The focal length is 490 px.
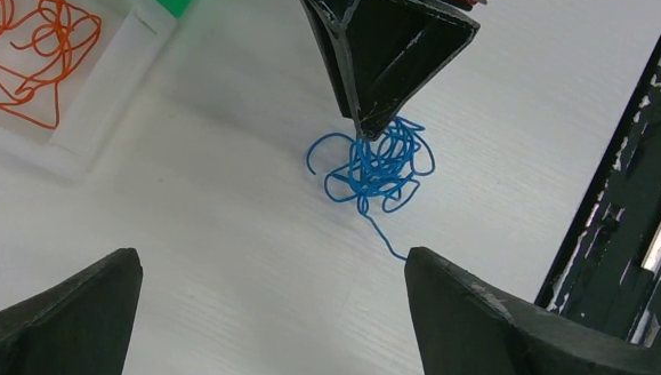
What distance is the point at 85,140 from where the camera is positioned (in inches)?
11.34

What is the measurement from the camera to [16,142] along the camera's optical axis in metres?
0.256

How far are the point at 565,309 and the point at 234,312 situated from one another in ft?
0.751

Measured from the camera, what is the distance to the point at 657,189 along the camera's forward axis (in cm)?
37.0

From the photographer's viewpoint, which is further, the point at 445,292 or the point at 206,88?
the point at 206,88

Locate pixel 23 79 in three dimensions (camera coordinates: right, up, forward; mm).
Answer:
(-205, 72, 308)

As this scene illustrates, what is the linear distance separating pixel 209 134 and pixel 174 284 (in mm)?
104

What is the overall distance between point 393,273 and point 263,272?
0.292 feet

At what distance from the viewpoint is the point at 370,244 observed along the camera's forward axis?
34.3cm

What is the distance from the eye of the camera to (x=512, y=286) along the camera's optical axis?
355 millimetres

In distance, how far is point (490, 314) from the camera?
94 millimetres

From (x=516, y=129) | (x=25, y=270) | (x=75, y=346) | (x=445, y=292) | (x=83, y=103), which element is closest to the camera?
(x=75, y=346)

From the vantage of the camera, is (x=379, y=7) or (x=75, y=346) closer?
(x=75, y=346)

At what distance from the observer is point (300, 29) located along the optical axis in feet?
1.123

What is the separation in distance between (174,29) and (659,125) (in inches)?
13.65

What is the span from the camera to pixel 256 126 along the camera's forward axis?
335 millimetres

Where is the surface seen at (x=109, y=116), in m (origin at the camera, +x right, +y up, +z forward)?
(-0.139, 0.045, 0.296)

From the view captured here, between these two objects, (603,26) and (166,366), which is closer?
(166,366)

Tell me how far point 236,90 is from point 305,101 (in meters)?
0.047

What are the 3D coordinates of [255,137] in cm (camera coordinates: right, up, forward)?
(-5.2, 3.4, 33.5)

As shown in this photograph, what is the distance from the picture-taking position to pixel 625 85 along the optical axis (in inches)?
14.64

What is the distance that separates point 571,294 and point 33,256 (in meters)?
0.370

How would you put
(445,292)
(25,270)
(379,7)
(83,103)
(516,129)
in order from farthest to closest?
(516,129) > (25,270) > (83,103) > (379,7) > (445,292)
